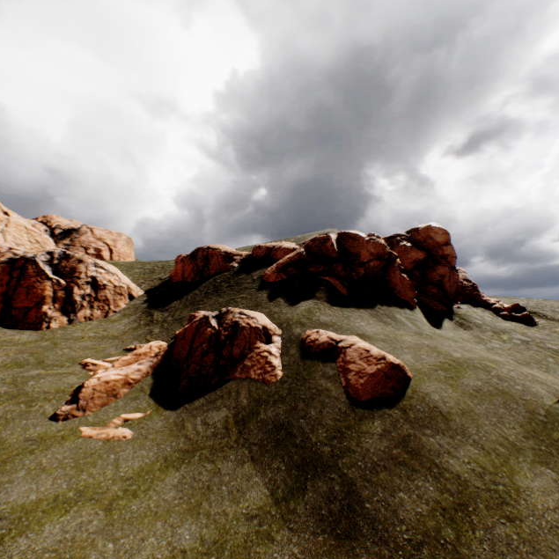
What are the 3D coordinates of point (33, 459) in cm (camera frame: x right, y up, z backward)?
(-824, -605, -939)

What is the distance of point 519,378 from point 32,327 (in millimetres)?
28188

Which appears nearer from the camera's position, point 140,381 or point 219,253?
point 140,381

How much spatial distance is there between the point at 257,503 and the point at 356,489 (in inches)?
113

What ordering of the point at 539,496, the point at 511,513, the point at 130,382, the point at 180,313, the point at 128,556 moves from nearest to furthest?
1. the point at 128,556
2. the point at 511,513
3. the point at 539,496
4. the point at 130,382
5. the point at 180,313

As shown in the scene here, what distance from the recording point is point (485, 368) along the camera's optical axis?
13.3 meters

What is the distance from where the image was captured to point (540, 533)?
278 inches

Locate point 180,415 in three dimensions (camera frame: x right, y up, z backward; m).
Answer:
(-4.10, -5.66, -11.69)

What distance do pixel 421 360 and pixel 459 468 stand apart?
524 cm

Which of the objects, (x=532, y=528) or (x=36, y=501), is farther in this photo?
(x=36, y=501)

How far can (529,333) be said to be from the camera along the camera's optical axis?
72.5ft

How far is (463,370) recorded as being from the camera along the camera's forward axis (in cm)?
1280

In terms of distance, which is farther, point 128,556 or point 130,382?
point 130,382

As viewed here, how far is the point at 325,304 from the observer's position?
1770 centimetres

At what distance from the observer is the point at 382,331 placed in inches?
618

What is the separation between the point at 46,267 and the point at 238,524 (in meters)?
22.5

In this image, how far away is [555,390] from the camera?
12414mm

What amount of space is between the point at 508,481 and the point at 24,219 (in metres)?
65.0

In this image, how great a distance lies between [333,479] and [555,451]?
7.71 m

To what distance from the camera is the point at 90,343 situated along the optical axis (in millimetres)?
17937

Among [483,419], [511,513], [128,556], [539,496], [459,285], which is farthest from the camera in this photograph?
[459,285]

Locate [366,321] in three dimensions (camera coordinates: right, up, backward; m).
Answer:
(5.08, -2.49, -16.40)

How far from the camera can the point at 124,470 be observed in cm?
928
